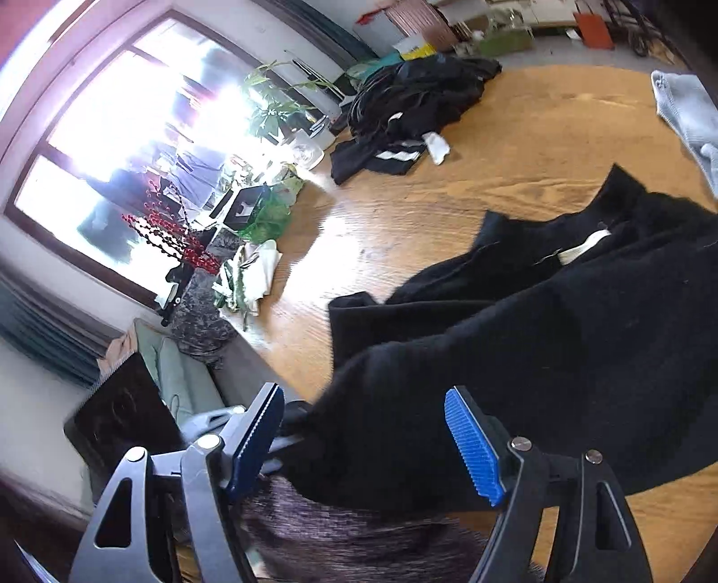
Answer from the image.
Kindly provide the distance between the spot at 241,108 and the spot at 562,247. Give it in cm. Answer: 274.2 cm
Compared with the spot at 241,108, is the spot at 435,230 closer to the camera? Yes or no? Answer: Yes
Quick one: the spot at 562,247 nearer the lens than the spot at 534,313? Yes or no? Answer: No
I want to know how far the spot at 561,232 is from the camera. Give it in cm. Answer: 17.2 cm
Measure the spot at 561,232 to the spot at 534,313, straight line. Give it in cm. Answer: 8.8 cm
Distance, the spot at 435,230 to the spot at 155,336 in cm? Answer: 175.8 cm
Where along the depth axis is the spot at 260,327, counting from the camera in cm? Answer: 47.3 cm
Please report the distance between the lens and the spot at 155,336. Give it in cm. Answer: 137.5 cm
